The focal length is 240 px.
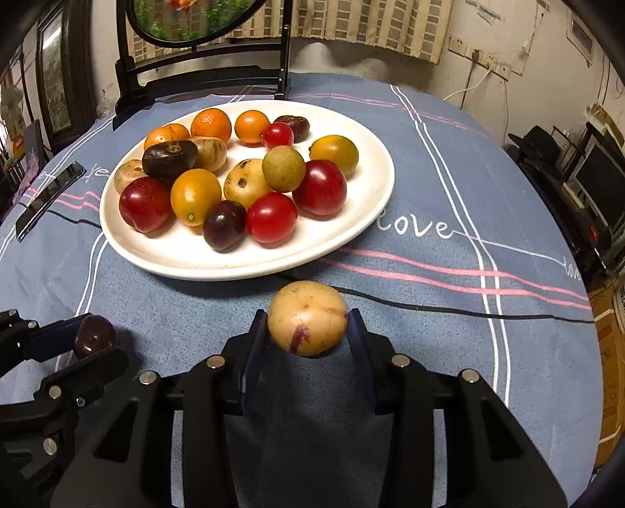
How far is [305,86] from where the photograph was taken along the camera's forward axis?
38.3 cm

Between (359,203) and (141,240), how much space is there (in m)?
0.16

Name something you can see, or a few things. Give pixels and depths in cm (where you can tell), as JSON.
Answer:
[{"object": "purple blotch", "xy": [299, 338], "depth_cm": 10.4}, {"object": "round painted panel", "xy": [194, 18]}]

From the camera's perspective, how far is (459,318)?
0.13m

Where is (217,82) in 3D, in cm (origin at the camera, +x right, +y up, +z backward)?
(-16.8, 31.6, -33.4)

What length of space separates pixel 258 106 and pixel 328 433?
32.1 cm

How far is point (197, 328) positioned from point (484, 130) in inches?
23.51

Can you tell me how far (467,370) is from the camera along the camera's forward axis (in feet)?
0.21

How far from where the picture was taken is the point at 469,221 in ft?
0.60

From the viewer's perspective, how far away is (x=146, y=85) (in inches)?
12.30

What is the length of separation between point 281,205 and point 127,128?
39.2cm

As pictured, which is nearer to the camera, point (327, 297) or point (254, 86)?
point (327, 297)

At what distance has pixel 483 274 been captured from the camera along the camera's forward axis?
147 millimetres

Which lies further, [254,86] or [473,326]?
[254,86]

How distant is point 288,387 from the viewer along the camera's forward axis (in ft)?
0.36

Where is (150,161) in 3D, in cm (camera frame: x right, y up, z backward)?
(-11.0, 6.5, -13.1)

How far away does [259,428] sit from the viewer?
95 millimetres

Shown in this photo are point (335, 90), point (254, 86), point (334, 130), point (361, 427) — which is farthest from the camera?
point (254, 86)
